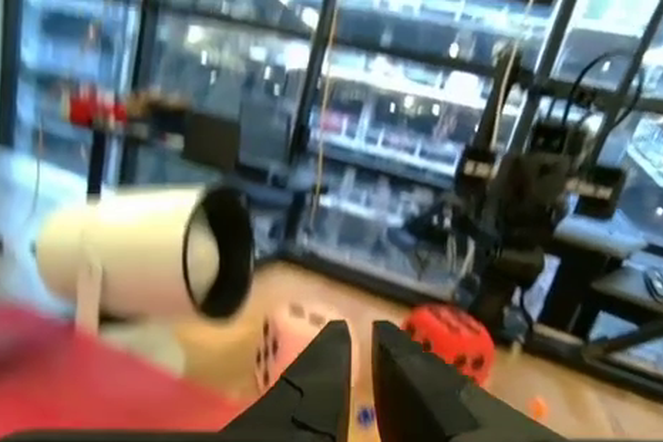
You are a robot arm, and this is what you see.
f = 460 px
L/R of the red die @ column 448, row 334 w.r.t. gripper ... right
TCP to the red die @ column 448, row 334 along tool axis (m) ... 0.319
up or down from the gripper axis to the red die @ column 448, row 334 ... down
